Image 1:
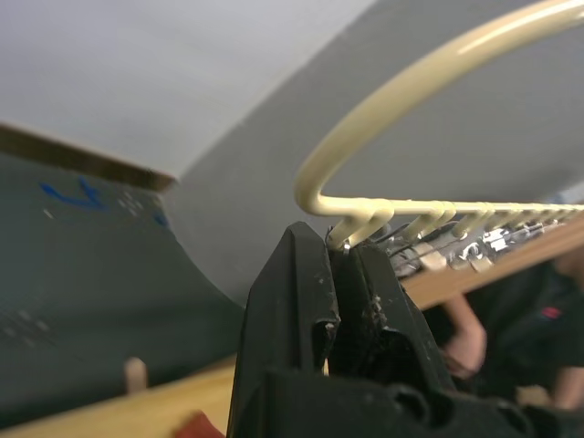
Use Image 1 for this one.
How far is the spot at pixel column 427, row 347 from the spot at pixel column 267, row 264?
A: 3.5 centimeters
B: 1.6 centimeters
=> A
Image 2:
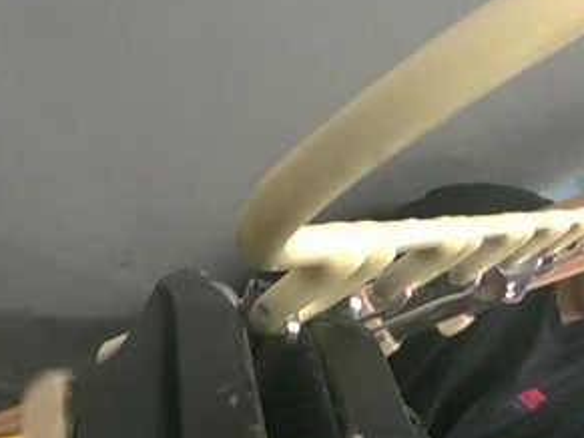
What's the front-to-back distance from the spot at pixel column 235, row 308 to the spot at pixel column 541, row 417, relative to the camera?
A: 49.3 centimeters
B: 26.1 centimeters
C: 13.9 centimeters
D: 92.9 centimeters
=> D
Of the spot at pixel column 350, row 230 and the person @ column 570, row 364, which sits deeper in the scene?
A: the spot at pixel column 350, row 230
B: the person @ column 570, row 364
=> B
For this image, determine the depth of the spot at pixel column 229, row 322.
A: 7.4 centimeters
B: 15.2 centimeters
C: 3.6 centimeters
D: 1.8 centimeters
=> A
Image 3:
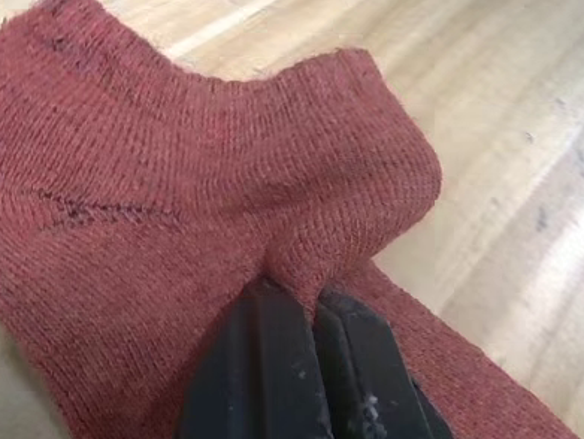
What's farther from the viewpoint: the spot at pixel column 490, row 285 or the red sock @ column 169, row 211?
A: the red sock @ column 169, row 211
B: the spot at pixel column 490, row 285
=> B
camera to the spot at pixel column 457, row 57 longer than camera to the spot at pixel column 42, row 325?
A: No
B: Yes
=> B
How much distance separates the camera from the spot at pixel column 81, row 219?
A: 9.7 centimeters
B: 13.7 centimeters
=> A
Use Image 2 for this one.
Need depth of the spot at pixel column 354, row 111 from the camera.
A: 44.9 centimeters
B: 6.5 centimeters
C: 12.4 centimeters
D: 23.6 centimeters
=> B
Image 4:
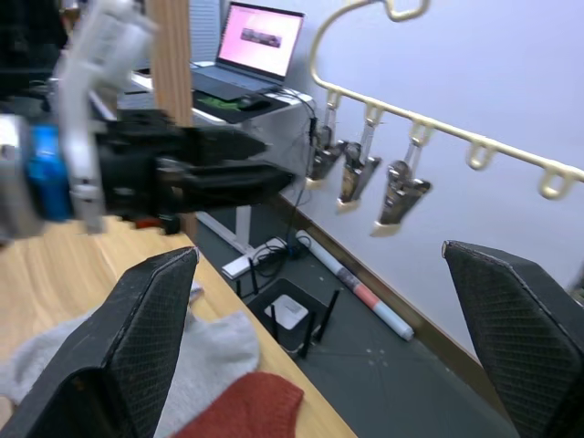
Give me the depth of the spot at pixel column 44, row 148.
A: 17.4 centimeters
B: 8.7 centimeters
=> A
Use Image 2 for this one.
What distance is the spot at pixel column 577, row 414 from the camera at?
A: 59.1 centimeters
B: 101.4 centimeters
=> B
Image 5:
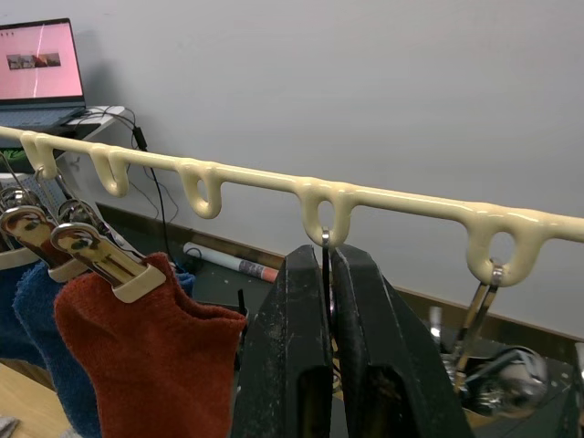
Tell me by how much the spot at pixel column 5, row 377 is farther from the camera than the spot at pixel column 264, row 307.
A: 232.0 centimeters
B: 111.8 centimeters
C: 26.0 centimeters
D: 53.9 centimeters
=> C
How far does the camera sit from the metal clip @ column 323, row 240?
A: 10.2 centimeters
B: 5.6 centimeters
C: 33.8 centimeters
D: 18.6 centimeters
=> A
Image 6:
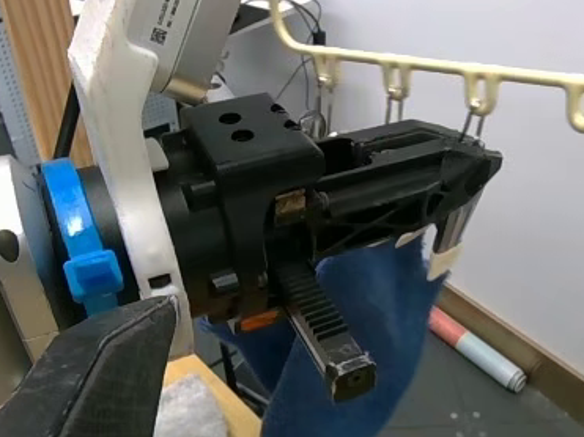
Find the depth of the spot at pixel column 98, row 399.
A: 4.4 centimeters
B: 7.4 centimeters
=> B
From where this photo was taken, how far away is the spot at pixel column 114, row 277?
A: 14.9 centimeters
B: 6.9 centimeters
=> A
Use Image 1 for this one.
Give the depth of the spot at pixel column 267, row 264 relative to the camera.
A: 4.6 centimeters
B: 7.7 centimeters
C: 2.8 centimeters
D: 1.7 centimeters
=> B
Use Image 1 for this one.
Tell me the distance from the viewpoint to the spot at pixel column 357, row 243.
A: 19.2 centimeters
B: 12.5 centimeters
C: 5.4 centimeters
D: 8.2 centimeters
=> D
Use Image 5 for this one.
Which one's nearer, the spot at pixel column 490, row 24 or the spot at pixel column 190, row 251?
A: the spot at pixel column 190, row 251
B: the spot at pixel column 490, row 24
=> B
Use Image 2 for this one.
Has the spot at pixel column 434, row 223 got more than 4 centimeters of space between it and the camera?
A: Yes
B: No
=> A
